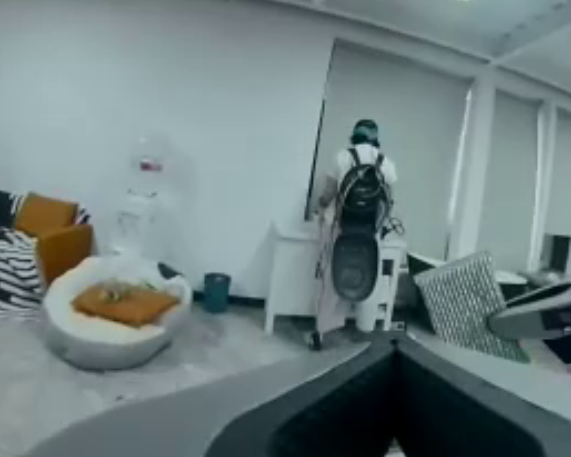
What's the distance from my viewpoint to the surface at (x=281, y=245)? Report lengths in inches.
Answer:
Roughly 98.3 inches.
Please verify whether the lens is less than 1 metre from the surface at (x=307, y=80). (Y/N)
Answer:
N
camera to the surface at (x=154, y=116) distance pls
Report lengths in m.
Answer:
Depth: 2.821 metres.
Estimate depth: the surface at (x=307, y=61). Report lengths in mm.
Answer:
I'd say 2813 millimetres.
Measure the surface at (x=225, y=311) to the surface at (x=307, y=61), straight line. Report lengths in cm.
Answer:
Around 228.1 centimetres.
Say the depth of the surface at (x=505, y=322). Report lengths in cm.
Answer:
Around 27.9 centimetres.
